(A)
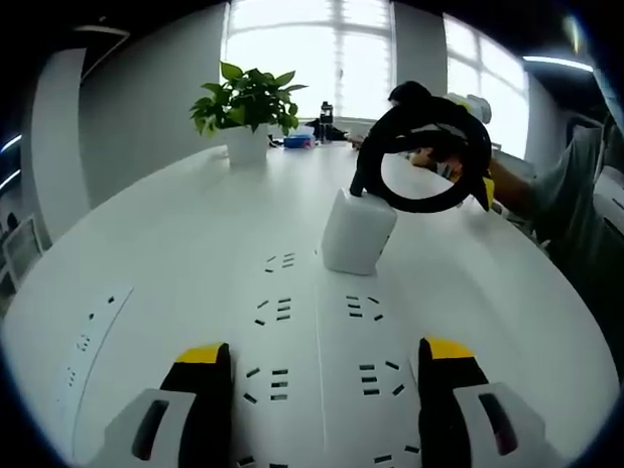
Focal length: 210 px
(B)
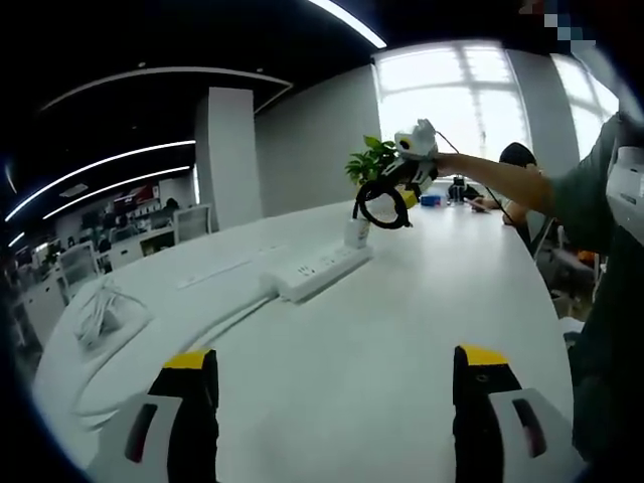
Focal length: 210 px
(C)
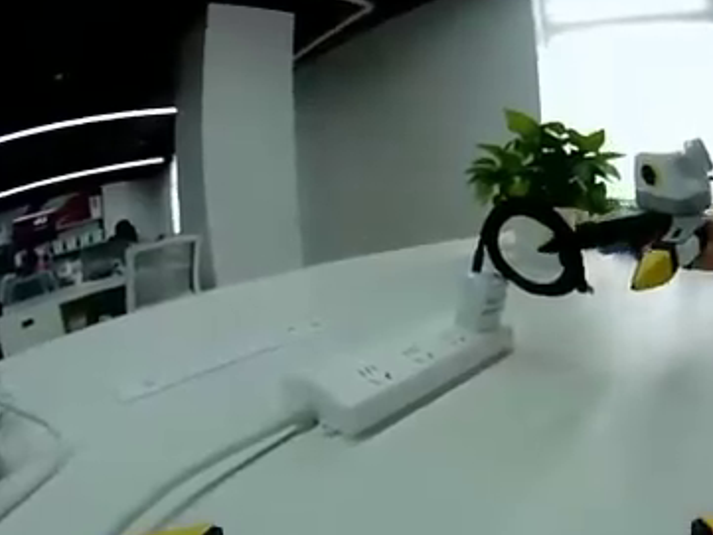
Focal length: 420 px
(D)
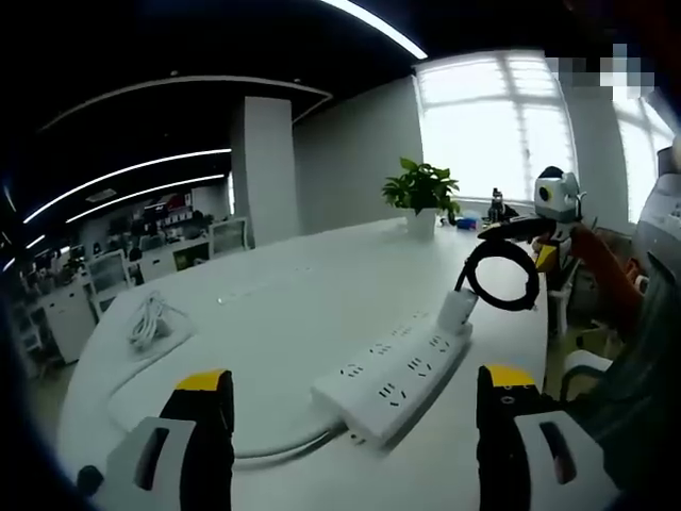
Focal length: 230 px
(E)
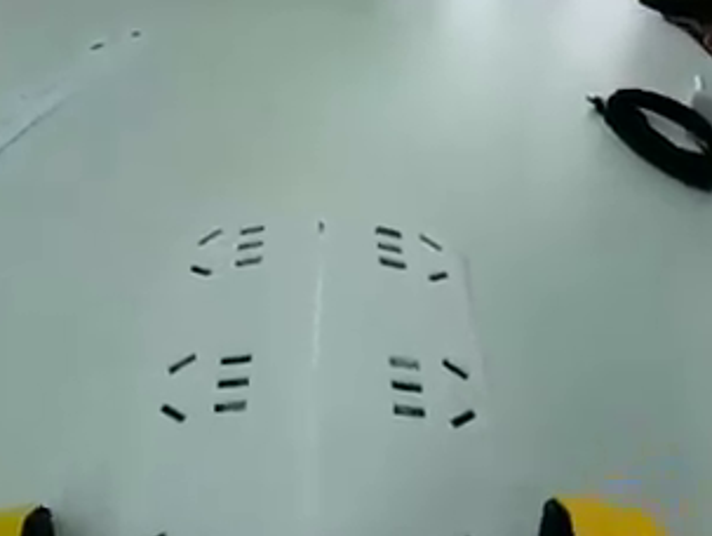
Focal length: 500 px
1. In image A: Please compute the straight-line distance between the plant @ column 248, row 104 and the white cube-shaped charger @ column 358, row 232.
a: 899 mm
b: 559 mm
b
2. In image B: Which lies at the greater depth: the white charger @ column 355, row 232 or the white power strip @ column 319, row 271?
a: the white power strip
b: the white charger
b
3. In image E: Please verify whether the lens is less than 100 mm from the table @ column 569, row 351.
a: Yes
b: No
b
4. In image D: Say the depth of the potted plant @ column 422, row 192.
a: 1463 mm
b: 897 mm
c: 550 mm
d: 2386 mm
b
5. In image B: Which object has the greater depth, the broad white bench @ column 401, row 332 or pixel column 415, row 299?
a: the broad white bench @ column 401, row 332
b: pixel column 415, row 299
b
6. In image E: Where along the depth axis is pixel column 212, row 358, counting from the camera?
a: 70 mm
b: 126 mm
b
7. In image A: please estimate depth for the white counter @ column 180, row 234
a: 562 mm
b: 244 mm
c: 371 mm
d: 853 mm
b
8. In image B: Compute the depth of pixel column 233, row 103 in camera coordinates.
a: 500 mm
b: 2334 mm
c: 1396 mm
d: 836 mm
b
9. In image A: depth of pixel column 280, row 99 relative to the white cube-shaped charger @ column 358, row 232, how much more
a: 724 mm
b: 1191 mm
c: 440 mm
c
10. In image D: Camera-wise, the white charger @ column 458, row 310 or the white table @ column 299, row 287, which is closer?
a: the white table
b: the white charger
b
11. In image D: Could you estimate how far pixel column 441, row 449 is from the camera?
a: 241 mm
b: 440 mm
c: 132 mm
c
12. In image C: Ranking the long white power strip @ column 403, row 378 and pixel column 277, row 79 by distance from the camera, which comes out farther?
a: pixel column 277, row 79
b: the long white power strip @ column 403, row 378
a
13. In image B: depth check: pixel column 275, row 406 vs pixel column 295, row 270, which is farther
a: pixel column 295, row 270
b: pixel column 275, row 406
a
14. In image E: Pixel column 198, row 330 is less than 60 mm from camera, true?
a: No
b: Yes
a
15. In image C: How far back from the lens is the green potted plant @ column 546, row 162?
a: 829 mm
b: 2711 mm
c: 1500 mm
a
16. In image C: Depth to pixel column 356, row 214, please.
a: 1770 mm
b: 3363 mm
b
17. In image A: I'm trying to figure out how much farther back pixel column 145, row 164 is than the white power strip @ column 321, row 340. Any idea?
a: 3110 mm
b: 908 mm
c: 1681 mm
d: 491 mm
c
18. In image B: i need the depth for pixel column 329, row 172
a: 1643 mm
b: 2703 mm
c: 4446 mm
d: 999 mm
b
